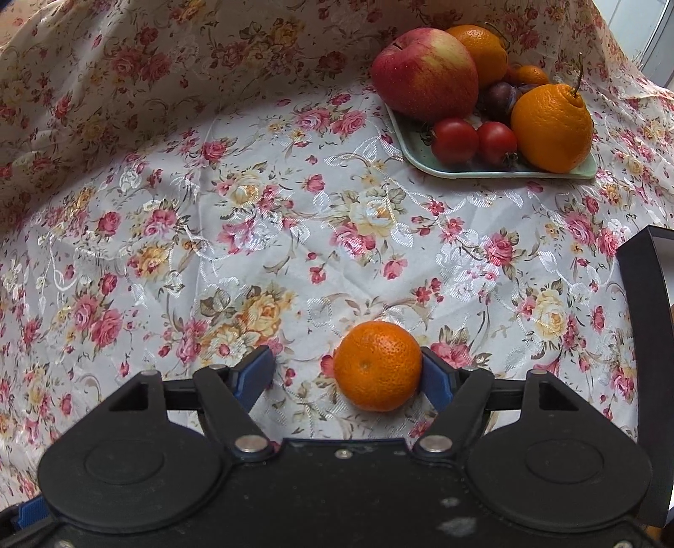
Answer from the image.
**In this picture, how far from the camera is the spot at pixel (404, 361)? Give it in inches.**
4.7 in from the camera.

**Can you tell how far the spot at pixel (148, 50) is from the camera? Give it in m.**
Roughly 0.161 m.

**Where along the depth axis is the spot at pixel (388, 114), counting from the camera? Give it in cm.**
About 20.9 cm from the camera.

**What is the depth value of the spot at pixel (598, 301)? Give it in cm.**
Around 15.6 cm.

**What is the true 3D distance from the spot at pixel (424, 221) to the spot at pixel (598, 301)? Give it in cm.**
13.0 cm or so.

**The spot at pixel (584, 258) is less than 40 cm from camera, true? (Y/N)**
Y

